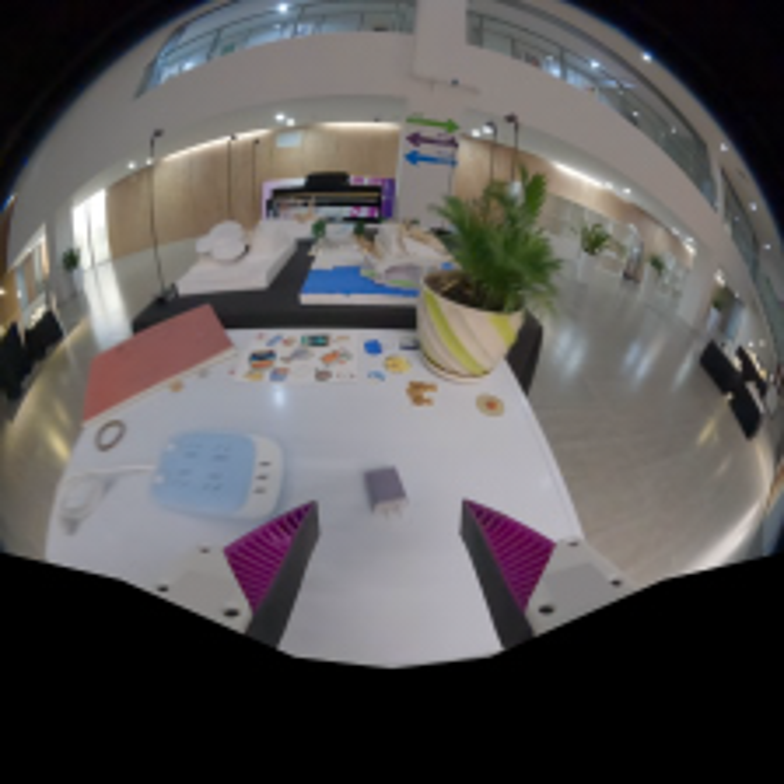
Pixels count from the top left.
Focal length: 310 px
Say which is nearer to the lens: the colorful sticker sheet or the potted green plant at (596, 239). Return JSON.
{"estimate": "colorful sticker sheet"}
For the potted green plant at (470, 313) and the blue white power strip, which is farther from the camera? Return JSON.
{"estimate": "potted green plant"}
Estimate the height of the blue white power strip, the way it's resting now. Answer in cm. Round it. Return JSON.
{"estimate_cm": 4}
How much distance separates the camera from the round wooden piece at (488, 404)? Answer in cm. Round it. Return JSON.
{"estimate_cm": 49}
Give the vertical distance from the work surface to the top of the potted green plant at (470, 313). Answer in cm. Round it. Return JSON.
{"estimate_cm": 34}
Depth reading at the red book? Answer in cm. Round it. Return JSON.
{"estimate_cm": 54}
